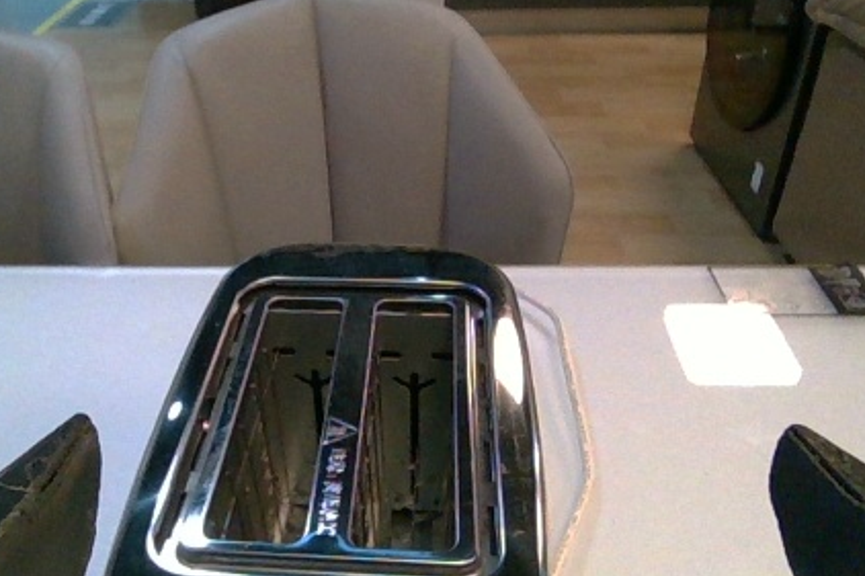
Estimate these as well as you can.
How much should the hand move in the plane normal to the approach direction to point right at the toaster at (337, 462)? Left by 0.8 inches and down by 5.7 inches.
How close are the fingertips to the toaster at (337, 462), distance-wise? Approximately 8.2 inches.
